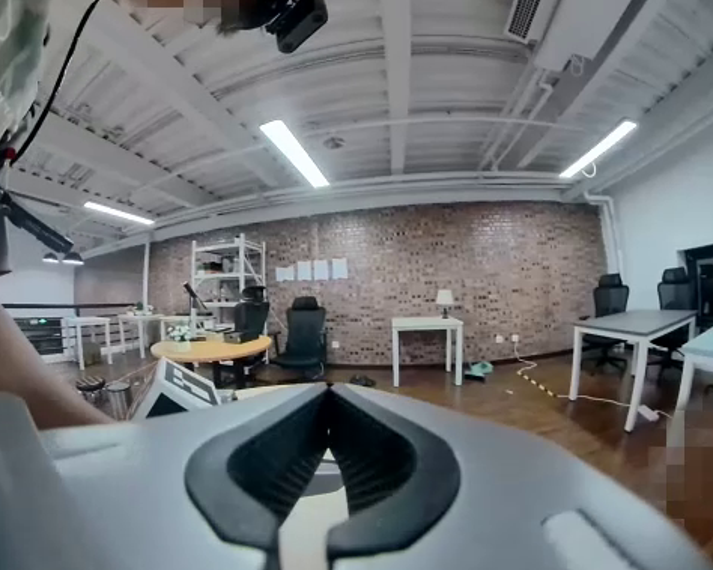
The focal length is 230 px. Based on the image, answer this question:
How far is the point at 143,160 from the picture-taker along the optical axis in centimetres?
194.2

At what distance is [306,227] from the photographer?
3.326m

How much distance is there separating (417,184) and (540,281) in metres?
2.249

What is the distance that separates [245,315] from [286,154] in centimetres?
162.9

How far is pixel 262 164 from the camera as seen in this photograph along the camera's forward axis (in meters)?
2.409

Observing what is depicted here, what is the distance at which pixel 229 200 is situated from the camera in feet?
9.512

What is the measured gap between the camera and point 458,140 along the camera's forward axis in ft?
7.735

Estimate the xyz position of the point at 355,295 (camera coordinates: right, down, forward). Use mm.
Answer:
(-8, 150, 3209)

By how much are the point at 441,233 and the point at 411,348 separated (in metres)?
1.642

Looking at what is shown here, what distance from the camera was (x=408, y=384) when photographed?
2.602m

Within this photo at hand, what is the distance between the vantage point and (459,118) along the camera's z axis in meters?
1.541

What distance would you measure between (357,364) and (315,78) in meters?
3.398

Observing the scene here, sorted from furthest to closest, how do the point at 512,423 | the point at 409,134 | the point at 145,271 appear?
the point at 145,271, the point at 409,134, the point at 512,423

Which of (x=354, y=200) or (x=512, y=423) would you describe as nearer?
(x=512, y=423)

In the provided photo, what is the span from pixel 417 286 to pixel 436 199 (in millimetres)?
1265

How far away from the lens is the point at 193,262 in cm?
289.1

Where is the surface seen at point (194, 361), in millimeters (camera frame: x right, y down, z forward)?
(-1026, 512, 1208)

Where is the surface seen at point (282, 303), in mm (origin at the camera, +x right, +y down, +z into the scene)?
(-1147, 287, 3363)

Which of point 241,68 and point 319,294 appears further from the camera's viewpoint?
point 319,294

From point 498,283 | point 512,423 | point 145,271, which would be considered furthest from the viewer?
point 145,271

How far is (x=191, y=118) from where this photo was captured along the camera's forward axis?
131.9 centimetres

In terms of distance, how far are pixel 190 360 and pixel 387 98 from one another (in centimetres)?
272.8

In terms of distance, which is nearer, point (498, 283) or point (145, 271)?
point (498, 283)
